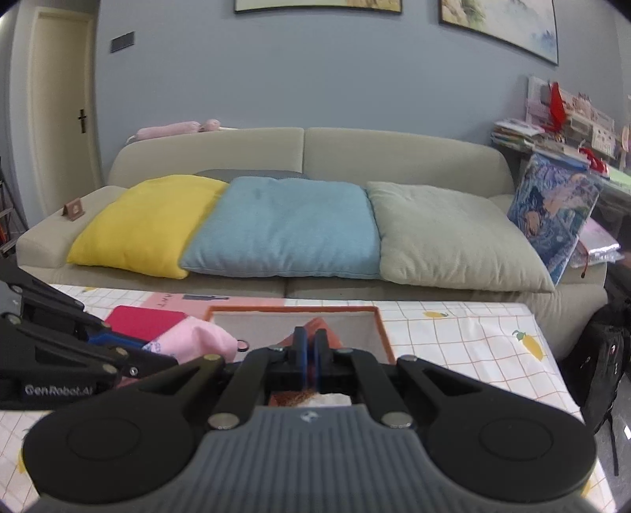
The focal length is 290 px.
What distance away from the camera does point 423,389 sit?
0.07 m

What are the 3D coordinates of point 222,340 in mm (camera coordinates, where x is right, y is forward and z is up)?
(-63, 199, -53)

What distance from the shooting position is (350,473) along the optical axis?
0.04m

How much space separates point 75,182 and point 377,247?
2.99 metres

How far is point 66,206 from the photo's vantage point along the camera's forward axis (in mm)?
794

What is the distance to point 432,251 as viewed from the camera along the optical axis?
557mm

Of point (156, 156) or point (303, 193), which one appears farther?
point (156, 156)

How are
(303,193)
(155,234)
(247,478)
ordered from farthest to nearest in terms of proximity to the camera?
(303,193), (155,234), (247,478)

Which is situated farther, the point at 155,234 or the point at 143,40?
the point at 143,40

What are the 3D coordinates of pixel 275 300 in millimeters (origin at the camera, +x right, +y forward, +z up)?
(-71, 570, -67)

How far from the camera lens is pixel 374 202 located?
2.427ft

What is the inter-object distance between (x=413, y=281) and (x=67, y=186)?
300.7 cm

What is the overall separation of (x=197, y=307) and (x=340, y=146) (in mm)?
909

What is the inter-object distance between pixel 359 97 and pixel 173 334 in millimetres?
1353

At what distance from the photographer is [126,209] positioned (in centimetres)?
68.6

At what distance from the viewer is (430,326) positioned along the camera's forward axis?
486mm

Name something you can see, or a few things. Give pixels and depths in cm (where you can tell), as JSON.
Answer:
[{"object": "pale door", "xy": [59, 118]}, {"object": "cluttered shelf", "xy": [568, 130]}, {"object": "grey-blue wall", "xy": [276, 79], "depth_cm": 117.2}, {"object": "blue cushion", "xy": [284, 225], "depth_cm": 61.7}, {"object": "yellow cushion", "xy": [146, 225], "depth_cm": 62.5}, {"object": "grey-green cushion", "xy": [446, 237], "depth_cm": 57.7}]

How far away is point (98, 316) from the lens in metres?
0.47
